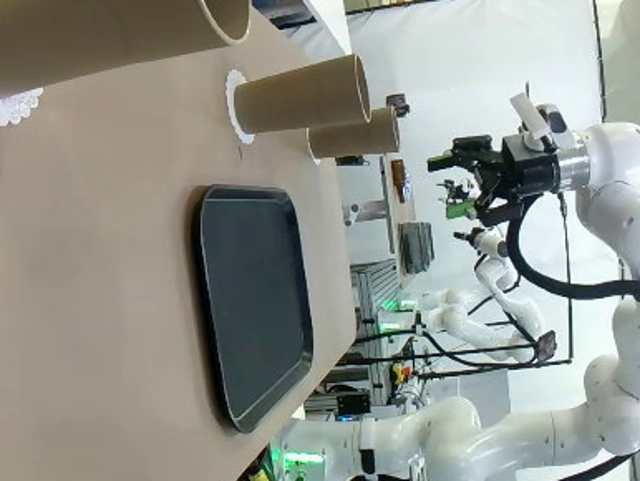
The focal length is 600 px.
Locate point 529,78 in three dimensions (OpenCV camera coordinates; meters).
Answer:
(1.322, -1.047, 3.587)

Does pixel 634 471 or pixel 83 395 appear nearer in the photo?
pixel 83 395

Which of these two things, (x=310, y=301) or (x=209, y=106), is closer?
(x=209, y=106)

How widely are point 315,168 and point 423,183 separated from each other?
2.67 m

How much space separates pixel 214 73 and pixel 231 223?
17.8cm

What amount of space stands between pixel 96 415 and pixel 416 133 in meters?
3.50

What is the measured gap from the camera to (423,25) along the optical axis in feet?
12.00

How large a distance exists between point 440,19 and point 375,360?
2.26 metres

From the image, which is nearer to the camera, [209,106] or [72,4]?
[72,4]

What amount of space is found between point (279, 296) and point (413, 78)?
3.12 meters

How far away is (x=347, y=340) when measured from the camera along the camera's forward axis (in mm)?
1269

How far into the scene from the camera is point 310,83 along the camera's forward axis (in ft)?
2.33

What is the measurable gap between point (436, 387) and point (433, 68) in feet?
6.40

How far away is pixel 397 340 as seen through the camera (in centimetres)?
288.6

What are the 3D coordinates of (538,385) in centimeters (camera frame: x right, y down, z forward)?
(146.0, 93.5, 374.3)

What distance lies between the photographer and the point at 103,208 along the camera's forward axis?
43.3cm

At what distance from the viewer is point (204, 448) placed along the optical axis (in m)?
0.55

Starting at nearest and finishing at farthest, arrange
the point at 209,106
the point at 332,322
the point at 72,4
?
the point at 72,4
the point at 209,106
the point at 332,322

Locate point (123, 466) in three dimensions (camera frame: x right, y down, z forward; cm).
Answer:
(-14.8, 16.8, 41.3)

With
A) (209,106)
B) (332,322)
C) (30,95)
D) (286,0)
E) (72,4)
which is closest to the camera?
(72,4)

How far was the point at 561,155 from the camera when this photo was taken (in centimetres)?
76.7

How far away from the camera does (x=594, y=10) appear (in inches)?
137.07

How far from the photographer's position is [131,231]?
1.542 feet
